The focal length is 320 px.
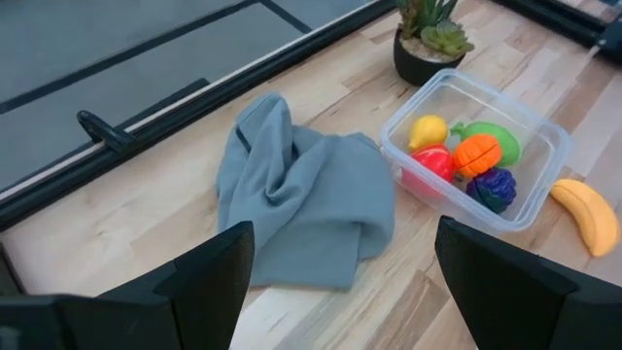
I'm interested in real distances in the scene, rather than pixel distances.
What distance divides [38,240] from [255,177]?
0.230m

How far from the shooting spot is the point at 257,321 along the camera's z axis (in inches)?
11.45

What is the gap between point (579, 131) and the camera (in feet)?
1.491

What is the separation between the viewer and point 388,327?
29.7cm

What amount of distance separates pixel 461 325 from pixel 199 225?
0.282 metres

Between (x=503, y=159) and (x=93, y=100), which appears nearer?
(x=503, y=159)

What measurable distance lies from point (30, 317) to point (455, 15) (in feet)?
2.340

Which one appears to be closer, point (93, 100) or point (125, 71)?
point (93, 100)

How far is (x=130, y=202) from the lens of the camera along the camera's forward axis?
0.343 m

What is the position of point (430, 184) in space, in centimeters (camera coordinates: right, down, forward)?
(11.5, 0.6, 31.1)

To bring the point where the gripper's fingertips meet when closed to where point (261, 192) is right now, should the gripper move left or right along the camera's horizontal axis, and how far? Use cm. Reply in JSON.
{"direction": "left", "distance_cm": 5.8}

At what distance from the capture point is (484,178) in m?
0.340

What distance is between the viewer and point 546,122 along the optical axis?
0.362 m

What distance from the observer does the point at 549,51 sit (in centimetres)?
55.6

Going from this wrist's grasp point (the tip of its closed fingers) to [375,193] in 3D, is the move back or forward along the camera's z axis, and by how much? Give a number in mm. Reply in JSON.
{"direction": "forward", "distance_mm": 209}

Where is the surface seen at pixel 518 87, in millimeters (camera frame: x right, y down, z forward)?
(325, -143, 496)

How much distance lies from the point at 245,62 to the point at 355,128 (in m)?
1.450

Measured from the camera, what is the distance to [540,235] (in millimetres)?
360

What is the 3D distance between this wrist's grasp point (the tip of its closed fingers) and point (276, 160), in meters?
0.196

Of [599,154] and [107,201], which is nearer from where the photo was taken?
[107,201]

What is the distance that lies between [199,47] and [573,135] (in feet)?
5.795

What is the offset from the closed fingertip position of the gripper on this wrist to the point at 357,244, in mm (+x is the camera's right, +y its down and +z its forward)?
(32, 46, 201)

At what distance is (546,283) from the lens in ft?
0.201

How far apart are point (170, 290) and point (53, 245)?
1.135ft

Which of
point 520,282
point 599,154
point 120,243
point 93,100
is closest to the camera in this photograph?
point 520,282

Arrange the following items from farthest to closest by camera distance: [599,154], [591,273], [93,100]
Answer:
[93,100] > [599,154] > [591,273]

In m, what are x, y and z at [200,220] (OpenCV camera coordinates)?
(-0.122, 0.045, 0.338)
